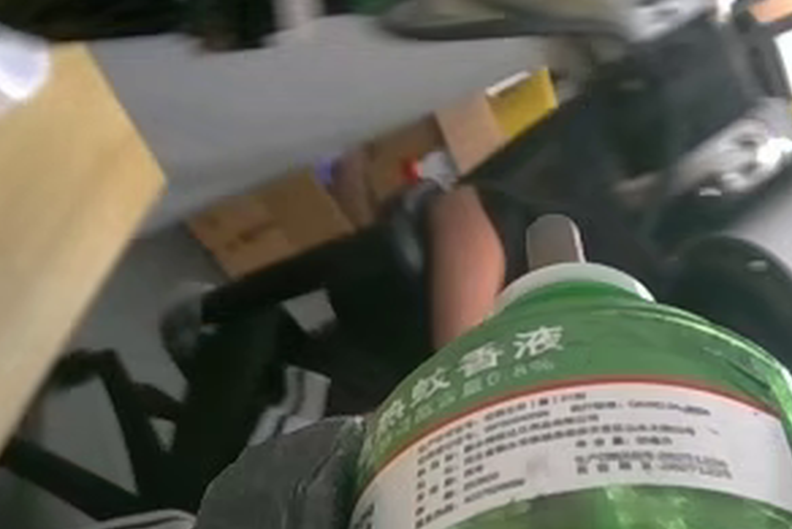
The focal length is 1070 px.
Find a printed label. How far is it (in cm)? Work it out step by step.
Pixel: (598, 435)
Opposite edges: (355, 518), (782, 428)
Apparent span = √((782 − 355)² + (518 − 428)²) = 436 px
Physical span ≈ 3.2 cm
Depth = focal length × physical span / apparent span = 1070 × 3.2 / 436 = 7.9 cm
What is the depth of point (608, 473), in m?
0.069
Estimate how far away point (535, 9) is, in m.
0.349
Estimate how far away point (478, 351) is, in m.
0.086
